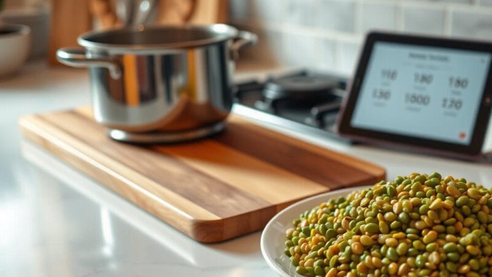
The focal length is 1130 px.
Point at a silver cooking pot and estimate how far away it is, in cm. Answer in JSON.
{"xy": [159, 79], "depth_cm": 139.4}
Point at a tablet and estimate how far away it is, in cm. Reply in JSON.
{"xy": [422, 93], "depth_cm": 143.6}
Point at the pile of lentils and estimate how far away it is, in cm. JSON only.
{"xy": [436, 246], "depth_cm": 99.9}
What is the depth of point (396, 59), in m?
1.47
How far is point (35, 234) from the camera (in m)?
1.22
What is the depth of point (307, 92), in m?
1.62
